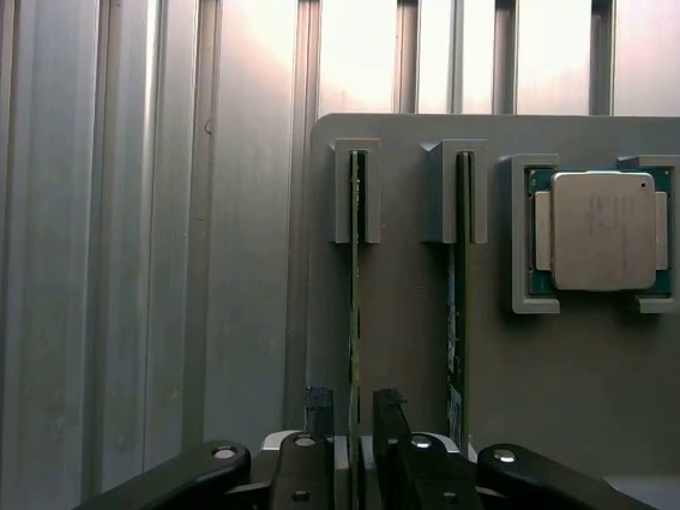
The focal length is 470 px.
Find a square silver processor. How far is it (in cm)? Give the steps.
Pixel: (603, 210)
Endpoints: (603, 171), (604, 290)
Size in the image = √((604 − 603)² + (290 − 171)²) = 119 px
Physical size ≈ 4.3 cm
Distance = focal length × physical size ÷ size in the image = 470 × 4.3 ÷ 119 = 17.0 cm
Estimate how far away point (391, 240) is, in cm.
18.1
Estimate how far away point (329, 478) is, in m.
0.085
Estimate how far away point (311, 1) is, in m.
0.192
